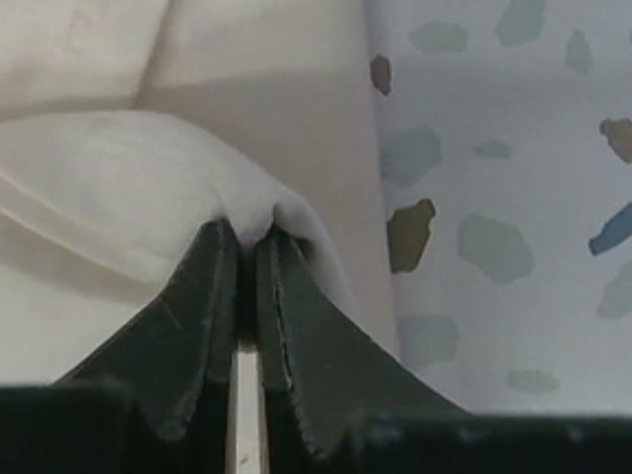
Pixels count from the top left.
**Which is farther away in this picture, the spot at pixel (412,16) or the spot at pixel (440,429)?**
That would be the spot at pixel (412,16).

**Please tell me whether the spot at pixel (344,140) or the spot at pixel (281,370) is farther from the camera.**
The spot at pixel (344,140) is the more distant one.

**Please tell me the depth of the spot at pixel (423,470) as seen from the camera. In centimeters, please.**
3.3 cm or so.

